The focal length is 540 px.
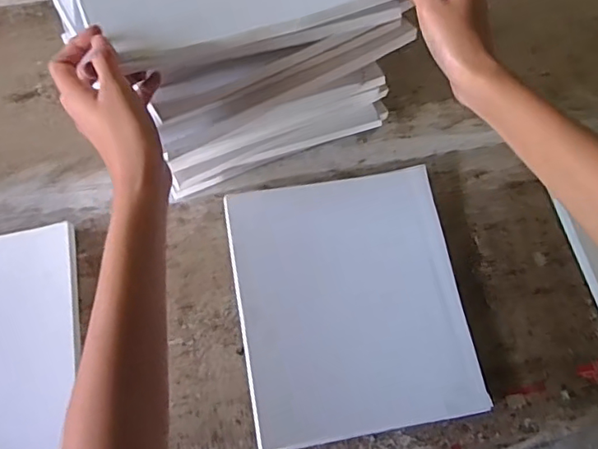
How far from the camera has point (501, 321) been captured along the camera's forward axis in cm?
55.0

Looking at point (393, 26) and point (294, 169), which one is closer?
point (393, 26)

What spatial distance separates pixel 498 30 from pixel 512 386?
505 mm

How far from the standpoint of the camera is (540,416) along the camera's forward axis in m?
0.51

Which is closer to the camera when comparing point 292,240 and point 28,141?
point 292,240

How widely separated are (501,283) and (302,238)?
221 mm

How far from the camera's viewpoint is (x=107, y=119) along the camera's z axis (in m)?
0.37

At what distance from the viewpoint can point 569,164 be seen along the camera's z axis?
355mm

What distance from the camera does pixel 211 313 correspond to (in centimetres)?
56.4

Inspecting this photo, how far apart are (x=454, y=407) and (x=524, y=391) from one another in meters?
0.08

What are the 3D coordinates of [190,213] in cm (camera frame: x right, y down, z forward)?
(-12.2, -1.2, 62.0)

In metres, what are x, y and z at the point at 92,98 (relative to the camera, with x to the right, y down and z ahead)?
(-0.139, -0.084, 0.378)

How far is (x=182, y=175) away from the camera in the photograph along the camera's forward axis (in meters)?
0.58

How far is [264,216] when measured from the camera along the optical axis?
602 millimetres

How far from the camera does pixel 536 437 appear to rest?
0.50 metres

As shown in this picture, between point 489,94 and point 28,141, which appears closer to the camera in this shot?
point 489,94

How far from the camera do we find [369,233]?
0.60m

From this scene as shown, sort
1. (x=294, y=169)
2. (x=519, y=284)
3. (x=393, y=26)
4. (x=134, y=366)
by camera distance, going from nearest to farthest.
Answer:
1. (x=134, y=366)
2. (x=393, y=26)
3. (x=519, y=284)
4. (x=294, y=169)

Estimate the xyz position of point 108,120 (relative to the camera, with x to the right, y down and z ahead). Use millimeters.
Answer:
(-126, -69, 372)

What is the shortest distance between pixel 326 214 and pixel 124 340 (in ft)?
1.04

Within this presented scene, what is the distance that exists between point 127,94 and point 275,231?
0.838ft

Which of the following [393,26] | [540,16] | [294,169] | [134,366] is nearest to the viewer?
[134,366]

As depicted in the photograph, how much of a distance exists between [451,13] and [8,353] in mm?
520
